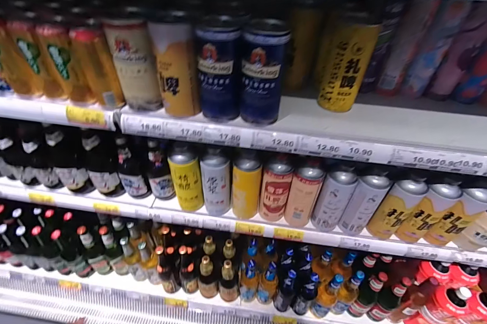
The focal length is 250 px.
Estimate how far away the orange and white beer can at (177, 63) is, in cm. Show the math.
Endpoints: (166, 10), (187, 117)
Physical size: about 21.9 cm
Size in pixels = sqrt((187 - 166)^2 + (117 - 10)^2) = 109 px
Depth = focal length * physical size / size in pixels = 250 * 21.9 / 109 = 50.2 cm
